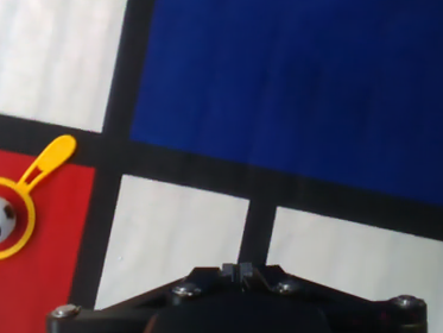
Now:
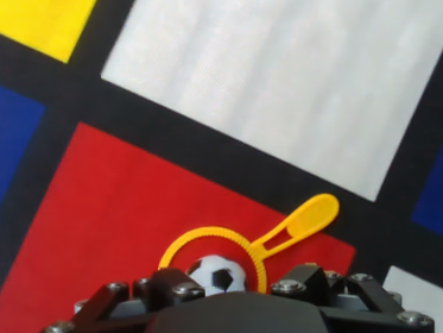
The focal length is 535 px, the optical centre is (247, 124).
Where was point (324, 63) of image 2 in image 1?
[42, 42]
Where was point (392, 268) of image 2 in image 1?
[123, 176]
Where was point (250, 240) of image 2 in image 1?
[15, 181]
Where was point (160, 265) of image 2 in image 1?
out of view
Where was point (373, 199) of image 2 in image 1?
[100, 130]
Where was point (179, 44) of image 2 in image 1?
out of view
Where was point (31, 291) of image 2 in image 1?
out of view
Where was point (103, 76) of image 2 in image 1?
out of view
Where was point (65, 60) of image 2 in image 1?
out of view
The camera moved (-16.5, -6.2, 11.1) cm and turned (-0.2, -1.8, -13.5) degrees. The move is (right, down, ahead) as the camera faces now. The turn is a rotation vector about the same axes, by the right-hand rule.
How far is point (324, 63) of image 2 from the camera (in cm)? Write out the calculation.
Same point in image 1: (42, 42)
Lens distortion: small
Without the rotation = (42, 42) rotated by (0.2, 1.8, 13.5) degrees = (85, -2)
Shift in x = 85 - 324 = -239 px
Pixels from centre = 85 - 247 = -162 px
Depth = (focal length · move right - pixels from centre · move ahead) / shift = (535 · (-16.5) - (-162) · 11.1) / (-239) = (-8827.5 - (-1798.2)) / (-239) = -7029.3 / (-239) = 29.4 cm
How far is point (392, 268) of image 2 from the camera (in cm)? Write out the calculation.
Same point in image 1: (123, 176)
Lens distortion: small
Without the rotation = (123, 176) rotated by (0.2, 1.8, 13.5) degrees = (132, 146)
Shift in x = 132 - 392 = -260 px
Pixels from centre = 132 - 247 = -115 px
Depth = (focal length · move right - pixels from centre · move ahead) / shift = (535 · (-16.5) - (-115) · 11.1) / (-260) = (-8827.5 - (-1276.5)) / (-260) = -7551 / (-260) = 29.0 cm
